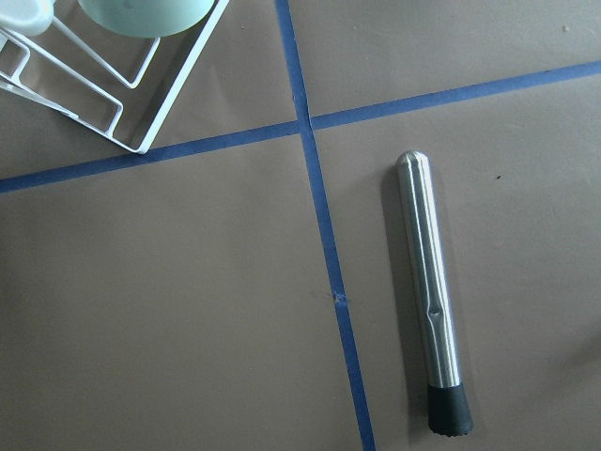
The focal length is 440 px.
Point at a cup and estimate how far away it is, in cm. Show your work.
Position in the image: (130, 18)
Endpoints: (92, 18), (201, 18)
Span in the image = 201 - 92 = 109 px
Physical span ≈ 5.6 cm
Distance = focal length * physical span / span in the image = 440 * 5.6 / 109 = 22.6 cm
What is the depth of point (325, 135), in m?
0.33
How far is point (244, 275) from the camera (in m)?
0.33
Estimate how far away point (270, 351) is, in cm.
33.6
